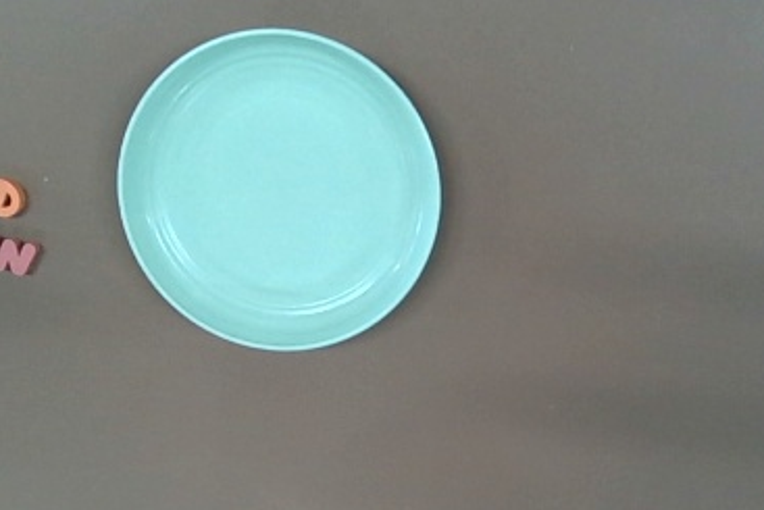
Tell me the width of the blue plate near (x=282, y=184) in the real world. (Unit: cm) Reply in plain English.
The estimated width of the blue plate near (x=282, y=184) is 19.6 centimeters.

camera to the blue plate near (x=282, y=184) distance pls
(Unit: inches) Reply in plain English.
In camera coordinates, the blue plate near (x=282, y=184) has a depth of 20.1 inches.

